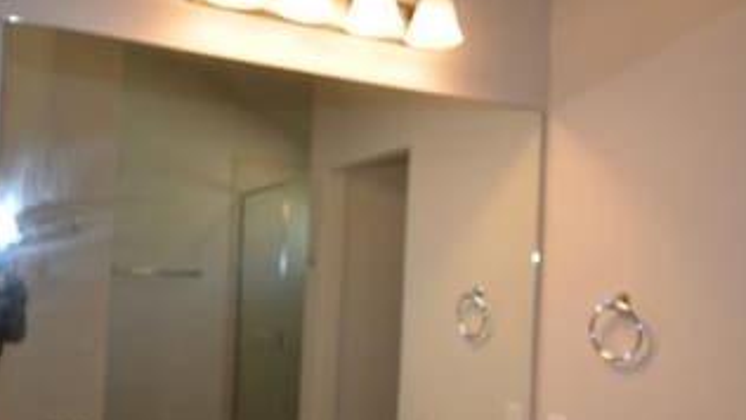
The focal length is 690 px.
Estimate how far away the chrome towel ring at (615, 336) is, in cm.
162.1
